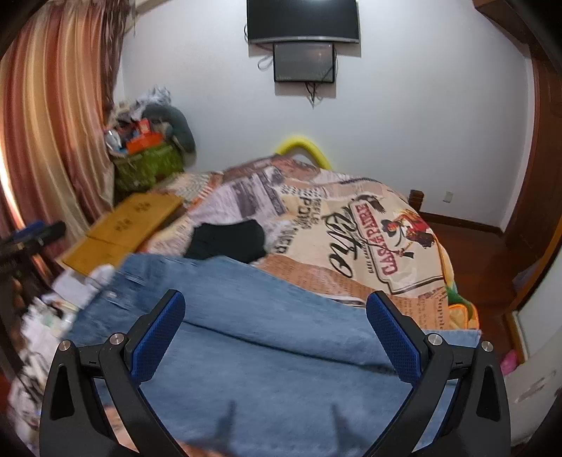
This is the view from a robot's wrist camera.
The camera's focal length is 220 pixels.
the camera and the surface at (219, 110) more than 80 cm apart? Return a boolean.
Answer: true
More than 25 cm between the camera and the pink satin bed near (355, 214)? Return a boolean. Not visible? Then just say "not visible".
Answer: not visible
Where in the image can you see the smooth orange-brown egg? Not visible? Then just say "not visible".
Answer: not visible
